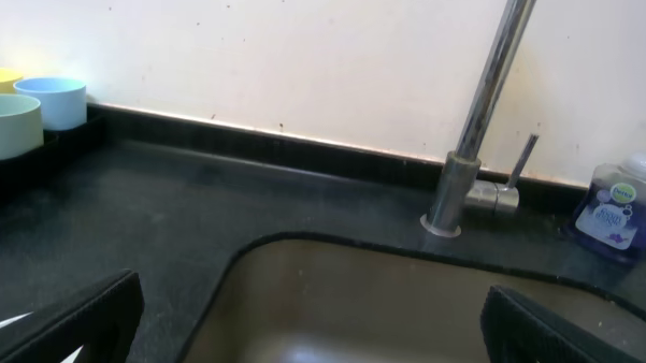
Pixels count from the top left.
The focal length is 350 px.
The straight-line distance between the gripper tips and the blue soap bottle at (615,208) is 0.443 m.
